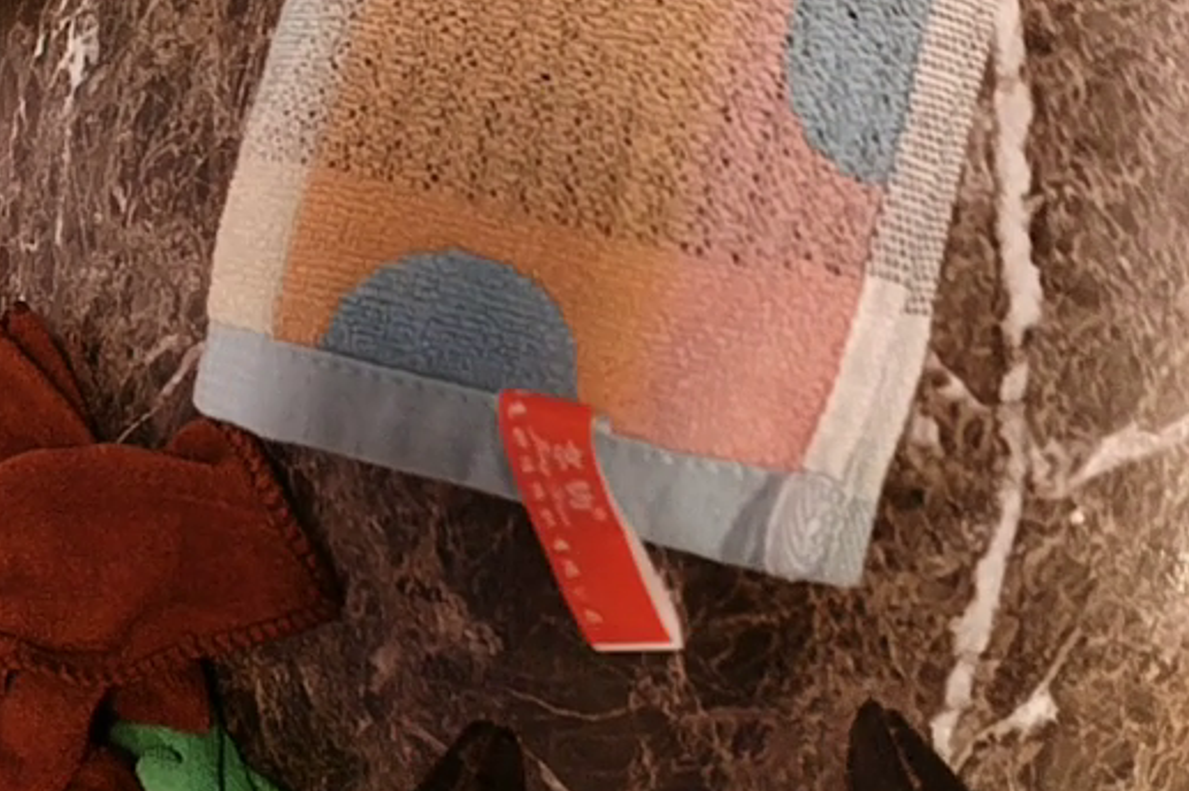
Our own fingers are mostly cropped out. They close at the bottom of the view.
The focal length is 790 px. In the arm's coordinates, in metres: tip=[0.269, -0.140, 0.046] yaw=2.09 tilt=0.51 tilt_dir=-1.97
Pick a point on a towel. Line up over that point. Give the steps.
Towel: pixel (608, 132)
Going straight down, the gripper lands at: (752, 650)
Gap right in the picture ≈ -0.020 m
Gap up in the picture ≈ 0.086 m
Picture right, in the arm's axes = (cos(yaw), sin(yaw)) = (cos(2.09), sin(2.09)) = (-0.496, 0.868)
Picture up, in the arm's axes = (-sin(yaw), cos(yaw)) = (-0.868, -0.496)
Move = gap right × picture right + gap up × picture up = -0.020 × (-0.496, 0.868) + 0.086 × (-0.868, -0.496) = (-0.065, -0.060) m
Target = tip + move = (0.269, -0.140) + (-0.065, -0.060) = (0.204, -0.200) m
Distance to move = √((-0.065)² + (-0.060)²) = 0.088 m
Already lined up (within 0.02 m)? 0.088 ≥ 0.02, so no
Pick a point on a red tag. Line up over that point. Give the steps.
Red tag: pixel (608, 580)
Going straight down, the gripper lands at: (752, 650)
Gap right in the picture ≈ -0.016 m
Gap up in the picture ≈ 0.018 m
Picture right, in the arm's axes = (cos(yaw), sin(yaw)) = (cos(2.09), sin(2.09)) = (-0.496, 0.868)
Picture up, in the arm's axes = (-sin(yaw), cos(yaw)) = (-0.868, -0.496)
Move = gap right × picture right + gap up × picture up = -0.016 × (-0.496, 0.868) + 0.018 × (-0.868, -0.496) = (-0.008, -0.023) m
Target = tip + move = (0.269, -0.140) + (-0.008, -0.023) = (0.261, -0.163) m
Distance to move = √((-0.008)² + (-0.023)²) = 0.024 m
Already lined up (within 0.02 m)? 0.024 ≥ 0.02, so no
